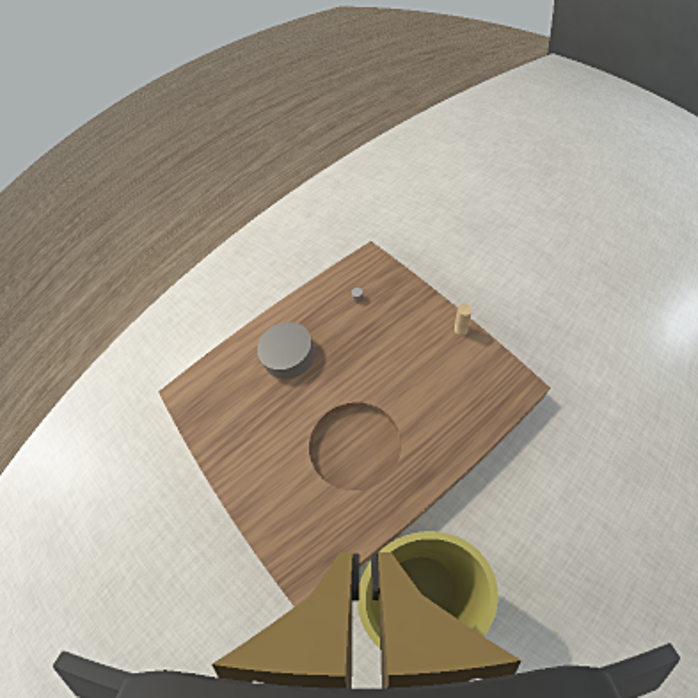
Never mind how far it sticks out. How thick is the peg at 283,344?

1.4 inches

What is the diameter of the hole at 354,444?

2.1 inches

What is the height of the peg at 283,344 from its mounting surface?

0.5 inches

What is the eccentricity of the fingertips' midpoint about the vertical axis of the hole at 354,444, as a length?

2.7 inches

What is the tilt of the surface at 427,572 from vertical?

90 degrees

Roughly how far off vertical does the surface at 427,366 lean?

90 degrees

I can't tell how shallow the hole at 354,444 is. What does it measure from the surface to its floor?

0.3 inches

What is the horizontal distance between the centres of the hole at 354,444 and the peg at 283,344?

2.9 inches

